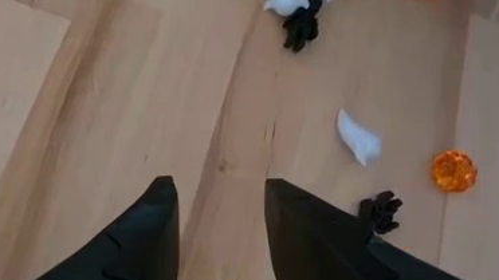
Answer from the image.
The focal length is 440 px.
* **lateral correction for the white ghost at (364, 141):** right
